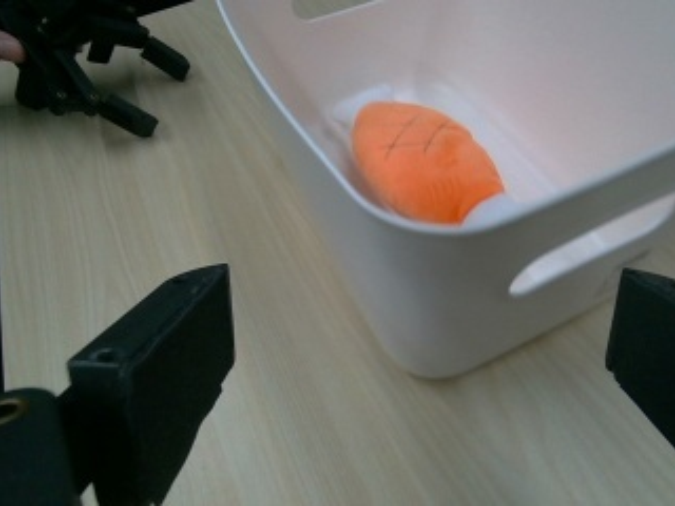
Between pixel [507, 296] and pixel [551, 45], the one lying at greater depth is pixel [551, 45].
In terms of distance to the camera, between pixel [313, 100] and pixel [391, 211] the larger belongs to pixel [313, 100].
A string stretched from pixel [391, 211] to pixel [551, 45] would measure 149 millimetres.
